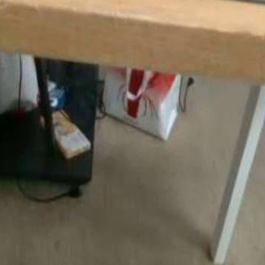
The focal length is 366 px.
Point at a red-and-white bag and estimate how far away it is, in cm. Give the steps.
Location: (145, 100)
Edge pixels: (101, 97), (180, 109)
Apparent size = √((180 − 101)² + (109 − 97)²) = 80 px
True size ≈ 32.9 cm
Distance = focal length × true size / apparent size = 366 × 32.9 / 80 = 150.5 cm
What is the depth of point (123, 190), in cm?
120.4
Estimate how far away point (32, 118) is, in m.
1.281
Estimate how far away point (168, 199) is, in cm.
120.0
